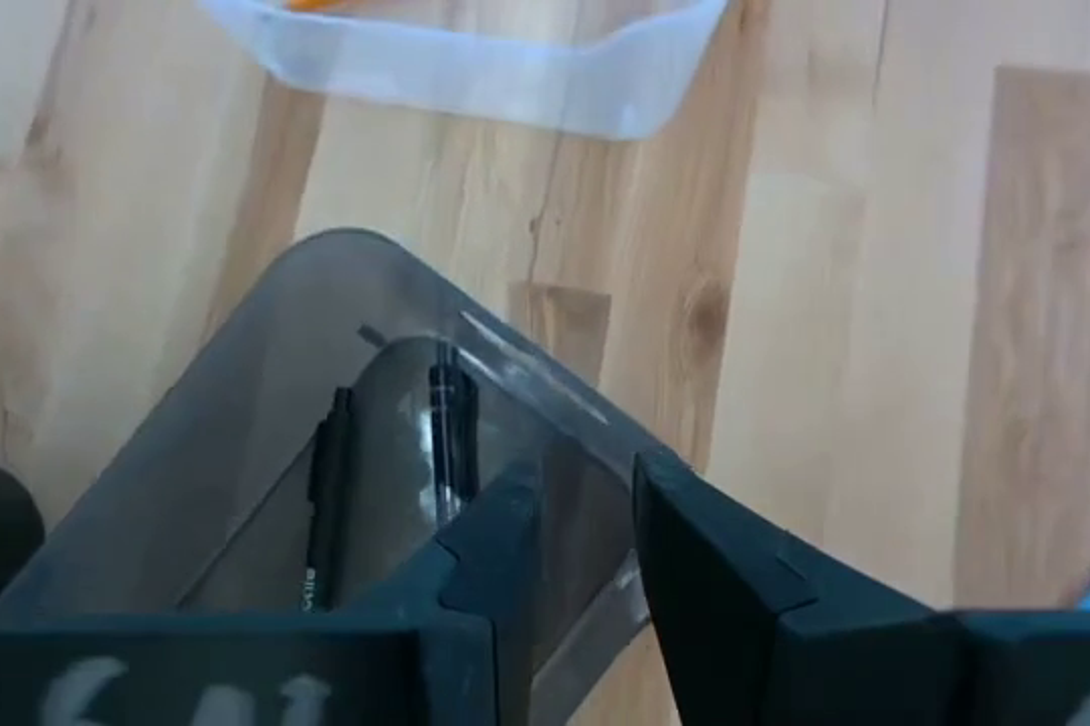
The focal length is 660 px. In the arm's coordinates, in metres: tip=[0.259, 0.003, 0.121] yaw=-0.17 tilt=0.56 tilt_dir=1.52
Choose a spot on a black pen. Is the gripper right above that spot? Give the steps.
Black pen: at (330, 454)
Where the gripper would land: (579, 499)
Error right in the image ≈ -0.092 m
Error up in the image ≈ 0.016 m
Image right, in the arm's axes = (cos(yaw), sin(yaw)) = (cos(-0.17), sin(-0.17)) = (0.986, -0.169)
Image up, in the arm's axes = (-sin(yaw), cos(yaw)) = (0.169, 0.986)
Move = error right × image right + error up × image up = -0.092 × (0.986, -0.169) + 0.016 × (0.169, 0.986) = (-0.088, 0.031) m
Goal = tip + move = (0.259, 0.003) + (-0.088, 0.031) = (0.171, 0.034) m
Distance to move = √((-0.088)² + 0.031²) = 0.093 m
Lined up (within 0.02 m)? 0.093 ≥ 0.02, so no
